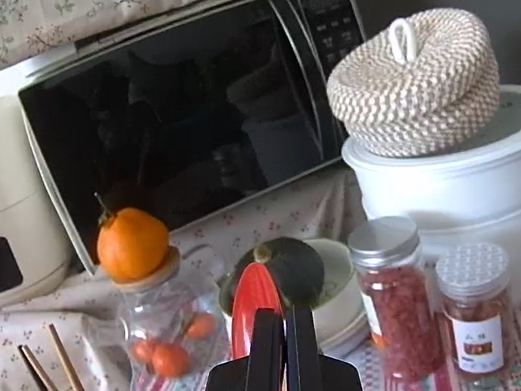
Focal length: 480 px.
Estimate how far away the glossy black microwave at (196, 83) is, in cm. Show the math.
Actual size ≈ 26.3 cm
Opposite edges: (166, 16), (248, 197)
Size in pixels = √((248 - 166)² + (197 - 16)²) = 199 px
Distance = focal length × actual size / size in pixels = 480 × 26.3 / 199 = 63.4 cm
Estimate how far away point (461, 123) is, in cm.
38.9
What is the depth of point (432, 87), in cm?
36.5
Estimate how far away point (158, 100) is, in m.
0.570
